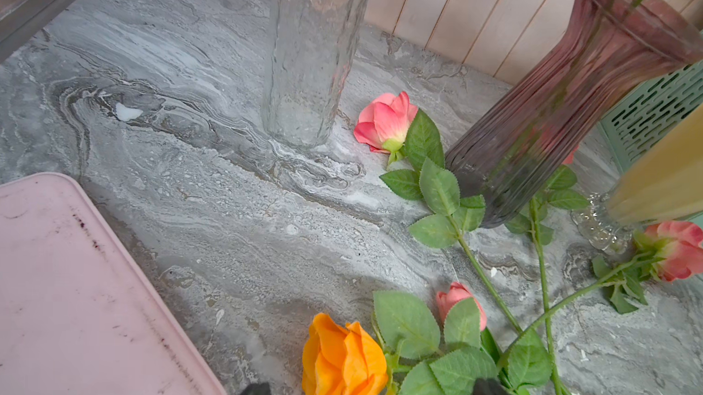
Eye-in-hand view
(1) Of the orange rose at x=344, y=360 and the pink tray at x=82, y=390, which one is farther from the gripper's fingertips?
Solution: pink tray
(2) In the photo, does the purple vase need to be moved right or left to come in line with the stationary gripper?
Solution: left
(3) The orange rose at x=344, y=360 remains still. In the picture, must the purple vase travel down or up to get to it?
Solution: down
(4) Toward the pink rose at x=386, y=116: must the pink tray at x=82, y=390 shift left or right in the frame?
Solution: right
